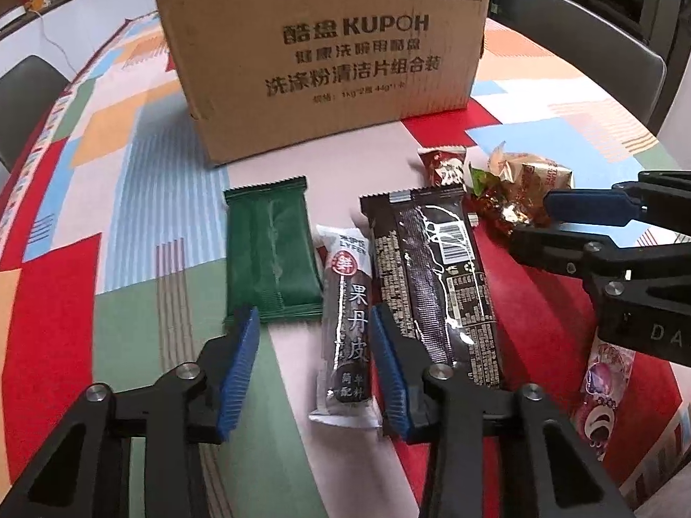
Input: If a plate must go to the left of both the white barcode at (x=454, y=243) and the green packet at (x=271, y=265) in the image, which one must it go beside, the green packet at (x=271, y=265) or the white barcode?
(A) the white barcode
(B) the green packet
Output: B
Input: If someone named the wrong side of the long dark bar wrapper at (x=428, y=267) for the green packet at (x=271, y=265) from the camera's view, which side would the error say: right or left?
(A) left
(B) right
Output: B
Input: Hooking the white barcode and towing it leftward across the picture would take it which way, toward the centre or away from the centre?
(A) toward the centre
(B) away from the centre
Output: A
